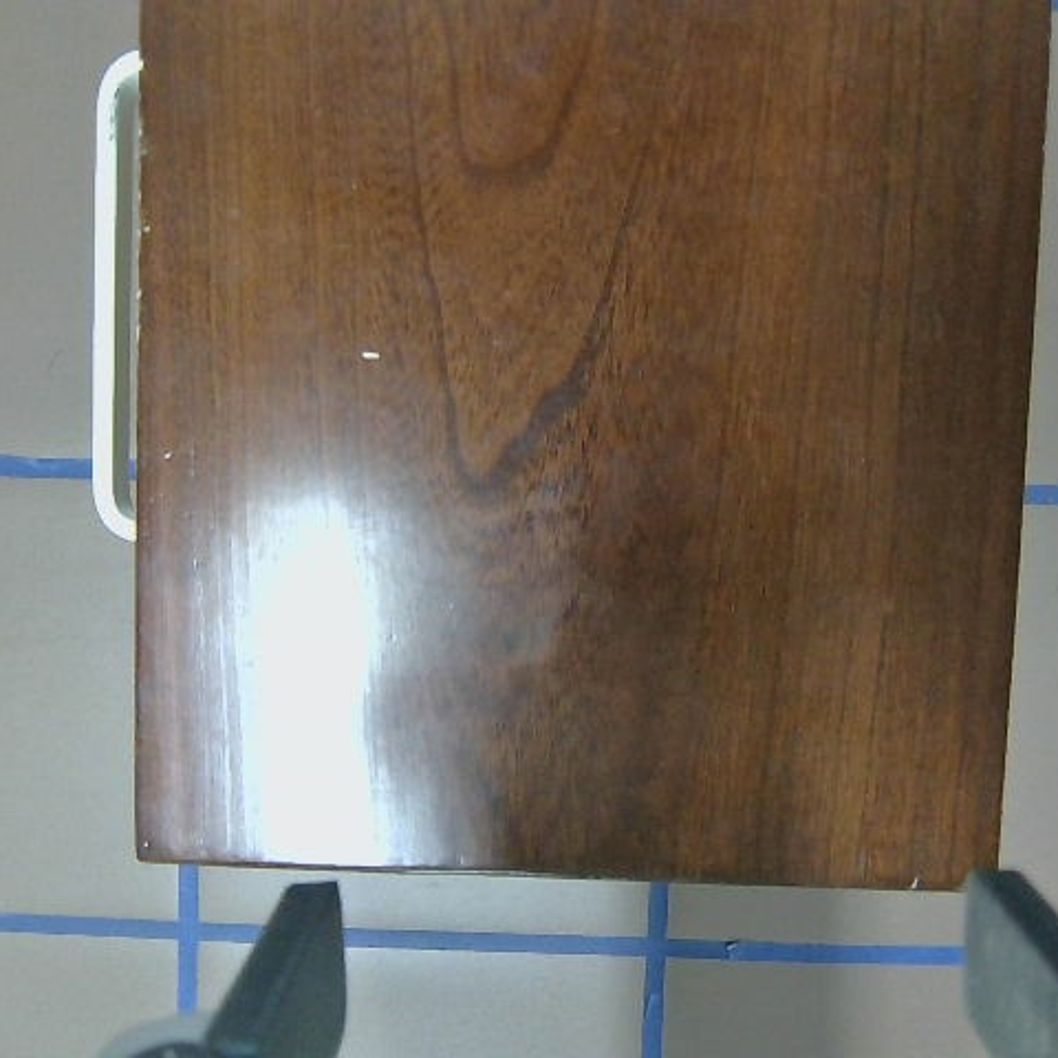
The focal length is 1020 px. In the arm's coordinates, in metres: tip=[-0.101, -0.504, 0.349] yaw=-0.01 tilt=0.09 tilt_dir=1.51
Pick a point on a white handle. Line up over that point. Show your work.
White handle: pixel (117, 98)
Where the gripper would land: (612, 716)
Error right in the picture ≈ -0.162 m
Error up in the picture ≈ 0.204 m
Picture right, in the arm's axes = (cos(yaw), sin(yaw)) = (cos(-0.01), sin(-0.01)) = (1.000, -0.010)
Picture up, in the arm's axes = (-sin(yaw), cos(yaw)) = (0.010, 1.000)
Move = error right × picture right + error up × picture up = -0.162 × (1.000, -0.010) + 0.204 × (0.010, 1.000) = (-0.160, 0.206) m
Target = tip + move = (-0.101, -0.504) + (-0.160, 0.206) = (-0.261, -0.298) m
Distance to move = √((-0.160)² + 0.206²) = 0.261 m
Lined up before moving (within 0.02 m)? 0.261 ≥ 0.02, so no
